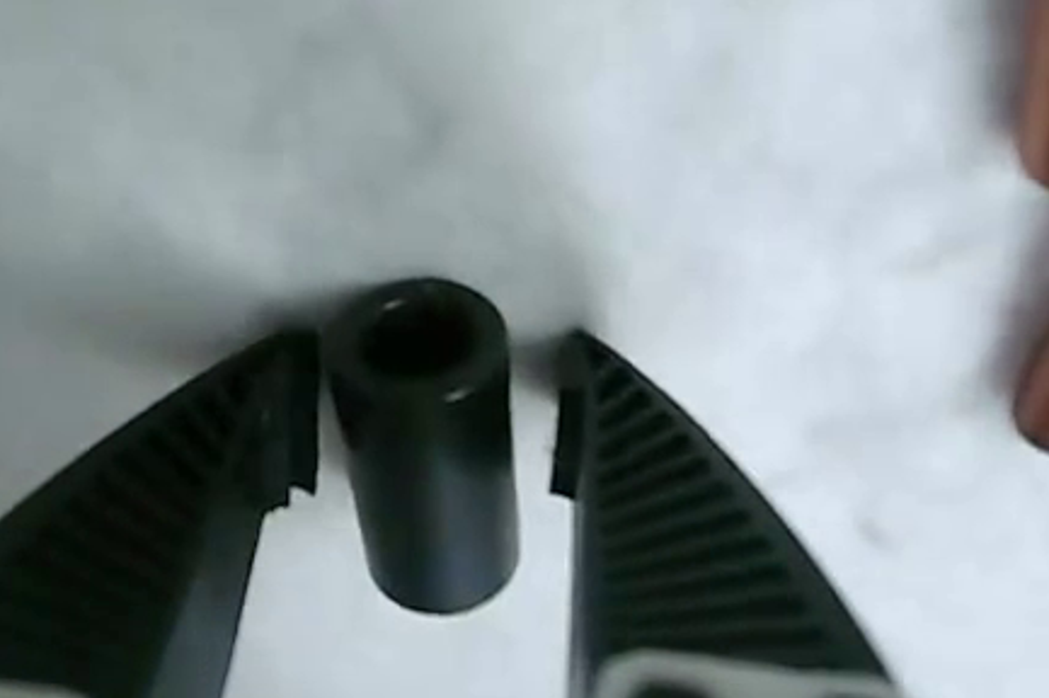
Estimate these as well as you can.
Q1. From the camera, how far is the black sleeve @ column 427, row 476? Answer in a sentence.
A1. The camera is separated from the black sleeve @ column 427, row 476 by 0.119 metres.

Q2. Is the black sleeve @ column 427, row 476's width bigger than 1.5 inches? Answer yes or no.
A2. No.

